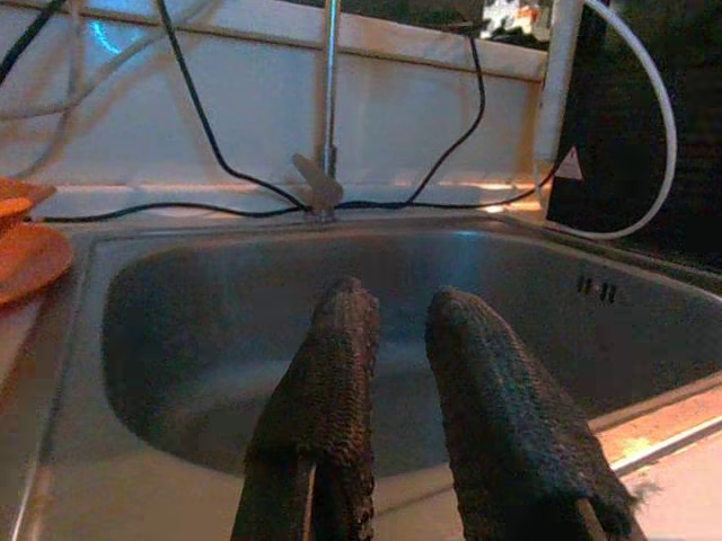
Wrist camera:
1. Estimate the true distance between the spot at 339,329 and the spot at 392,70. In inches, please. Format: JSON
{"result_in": 21.8}
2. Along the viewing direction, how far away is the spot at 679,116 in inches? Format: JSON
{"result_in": 18.1}
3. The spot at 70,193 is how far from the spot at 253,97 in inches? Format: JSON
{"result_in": 8.3}
